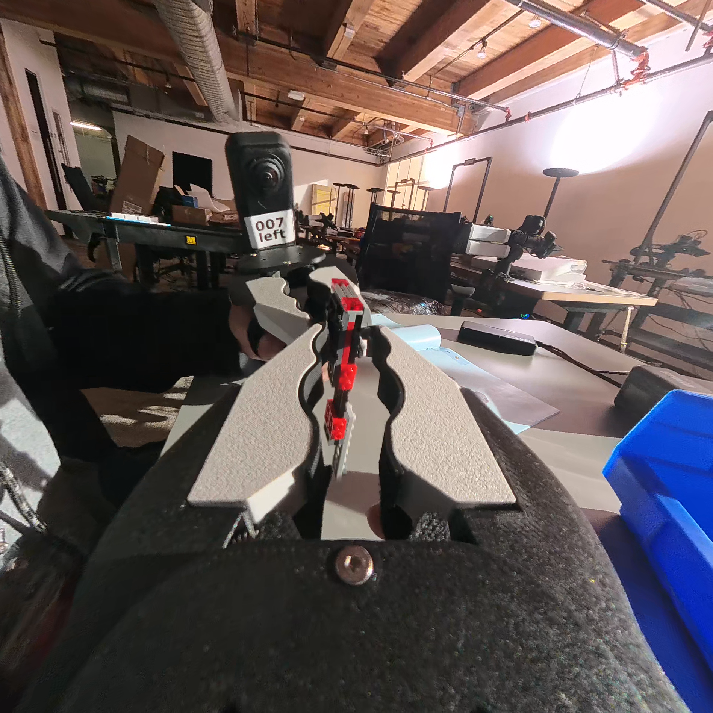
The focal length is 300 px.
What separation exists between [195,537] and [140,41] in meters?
6.077

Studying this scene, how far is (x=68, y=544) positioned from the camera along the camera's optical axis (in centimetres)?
21.3

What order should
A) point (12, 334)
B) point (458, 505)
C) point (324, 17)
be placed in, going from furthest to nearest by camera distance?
1. point (324, 17)
2. point (12, 334)
3. point (458, 505)

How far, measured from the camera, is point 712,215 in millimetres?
2641

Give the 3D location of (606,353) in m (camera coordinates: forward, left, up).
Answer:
(0.596, -0.493, 0.007)

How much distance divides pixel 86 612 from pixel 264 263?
22.0cm

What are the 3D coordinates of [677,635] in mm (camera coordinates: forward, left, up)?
(161, -171, -148)

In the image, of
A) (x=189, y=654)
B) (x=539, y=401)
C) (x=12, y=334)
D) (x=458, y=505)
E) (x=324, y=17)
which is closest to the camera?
(x=189, y=654)

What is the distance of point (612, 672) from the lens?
0.134ft

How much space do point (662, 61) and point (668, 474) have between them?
5.162m

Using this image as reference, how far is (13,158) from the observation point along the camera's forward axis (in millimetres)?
4162

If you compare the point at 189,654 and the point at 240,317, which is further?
the point at 240,317

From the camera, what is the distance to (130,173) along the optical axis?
2034mm

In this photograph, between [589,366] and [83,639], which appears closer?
[83,639]

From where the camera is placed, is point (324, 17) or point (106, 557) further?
point (324, 17)

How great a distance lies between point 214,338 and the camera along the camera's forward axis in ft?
1.023

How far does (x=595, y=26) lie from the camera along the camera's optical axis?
9.381 ft

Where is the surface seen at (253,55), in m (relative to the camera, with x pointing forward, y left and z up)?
(4.442, 1.494, 4.419)

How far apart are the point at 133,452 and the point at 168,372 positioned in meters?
0.143

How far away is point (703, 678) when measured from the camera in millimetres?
145

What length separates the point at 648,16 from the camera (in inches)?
117.24

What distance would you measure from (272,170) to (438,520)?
0.801 ft

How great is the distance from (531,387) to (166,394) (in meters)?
1.769
